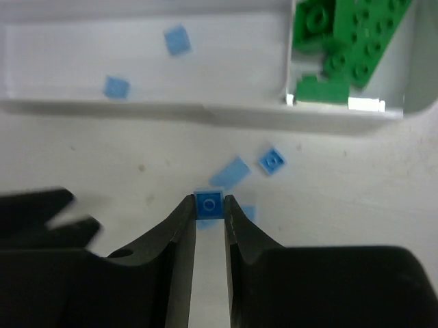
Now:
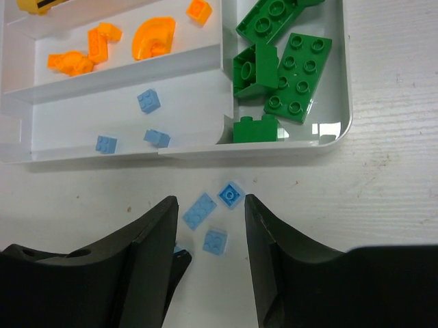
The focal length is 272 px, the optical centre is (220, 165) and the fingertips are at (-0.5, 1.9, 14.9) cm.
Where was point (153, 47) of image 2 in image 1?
out of view
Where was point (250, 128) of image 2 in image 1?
[317, 87]
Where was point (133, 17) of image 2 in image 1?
out of view
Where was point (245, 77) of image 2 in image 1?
[313, 27]
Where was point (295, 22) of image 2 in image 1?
out of view
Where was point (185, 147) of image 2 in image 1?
[229, 103]
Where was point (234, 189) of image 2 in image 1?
[277, 155]
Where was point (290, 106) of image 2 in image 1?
[356, 68]
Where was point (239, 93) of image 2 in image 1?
[302, 46]
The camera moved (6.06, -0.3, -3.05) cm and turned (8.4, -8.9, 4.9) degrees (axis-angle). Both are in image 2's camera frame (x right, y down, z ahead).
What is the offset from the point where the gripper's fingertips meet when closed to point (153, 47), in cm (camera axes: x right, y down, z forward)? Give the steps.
Match in image 1: out of view, so can't triangulate
Depth by eye ≈ 24.7 cm
Right of the camera ≈ -6.1 cm
Down from the camera ≈ -10.9 cm
From the fingertips = (right, down, depth) - fingertips = (-6.1, -10.9, 24.7) - (-0.5, 1.9, 14.9) = (-5.6, -12.8, 9.8) cm
If I closed now, would that point be between the fingertips? no
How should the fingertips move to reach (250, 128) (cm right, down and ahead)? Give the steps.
Match in image 1: (317, 87)
Lens distortion: small
Corrected for the turn = (317, 87) rotated by (-8.4, 8.9, -4.9) degrees = (358, 115)
Disparity in x = 358 - 250 = 108 px
Pixels from centre = 358 - 220 = 138 px
Depth = (focal length × move right - pixels from centre × move ahead) / disparity = (272 × 6.06 - 138 × (-3.05)) / 108 = (1648.32 - (-420.9)) / 108 = 2069.22 / 108 = 19.2 cm
Right of the camera = (x - centre x) × depth / focal length = (250 - 220) × 19.2 / 272 = 2.1 cm
Down from the camera = (y - centre y) × depth / focal length = (128 - 165) × 19.2 / 272 = -2.6 cm
From the fingertips = (right, down, depth) - fingertips = (2.1, -2.6, 19.2) - (-0.5, 1.9, 14.9) = (2.6, -4.5, 4.3) cm
If I closed now, would that point be between the fingertips? no
